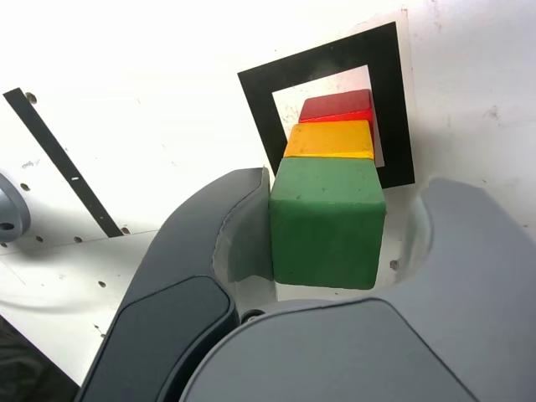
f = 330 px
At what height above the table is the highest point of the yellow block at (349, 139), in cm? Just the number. 8.1
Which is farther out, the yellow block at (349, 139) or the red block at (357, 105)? red block
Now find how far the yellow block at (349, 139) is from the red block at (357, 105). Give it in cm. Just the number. 3.9
